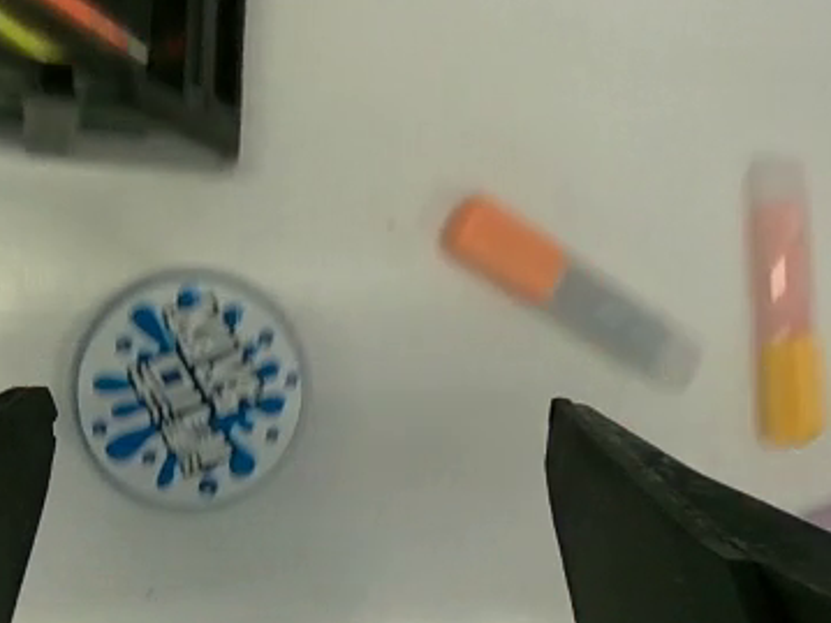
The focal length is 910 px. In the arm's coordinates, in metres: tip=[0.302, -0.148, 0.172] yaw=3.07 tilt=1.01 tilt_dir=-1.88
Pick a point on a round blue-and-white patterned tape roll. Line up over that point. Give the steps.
Round blue-and-white patterned tape roll: pixel (188, 380)
Going straight down, the gripper lands at: (186, 406)
Gap right in the picture ≈ 0.000 m
Gap up in the picture ≈ 0.007 m
Picture right, in the arm's axes = (cos(yaw), sin(yaw)) = (cos(3.07), sin(3.07)) = (-0.997, 0.072)
Picture up, in the arm's axes = (-sin(yaw), cos(yaw)) = (-0.072, -0.997)
Move = gap right × picture right + gap up × picture up = 0.000 × (-0.997, 0.072) + 0.007 × (-0.072, -0.997) = (-0.001, -0.007) m
New position = tip + move = (0.302, -0.148) + (-0.001, -0.007) = (0.301, -0.155) m
Distance to move = √((-0.001)² + (-0.007)²) = 0.007 m
Lined up already (within 0.02 m)? 0.007 < 0.02, so yes
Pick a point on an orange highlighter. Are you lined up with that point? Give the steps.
Orange highlighter: pixel (487, 237)
Going straight down, the gripper lands at: (186, 406)
Gap right in the picture ≈ 0.114 m
Gap up in the picture ≈ 0.058 m
Picture right, in the arm's axes = (cos(yaw), sin(yaw)) = (cos(3.07), sin(3.07)) = (-0.997, 0.072)
Picture up, in the arm's axes = (-sin(yaw), cos(yaw)) = (-0.072, -0.997)
Move = gap right × picture right + gap up × picture up = 0.114 × (-0.997, 0.072) + 0.058 × (-0.072, -0.997) = (-0.118, -0.050) m
New position = tip + move = (0.302, -0.148) + (-0.118, -0.050) = (0.184, -0.198) m
Distance to move = √((-0.118)² + (-0.050)²) = 0.128 m
Lined up (within 0.02 m)? 0.128 ≥ 0.02, so no
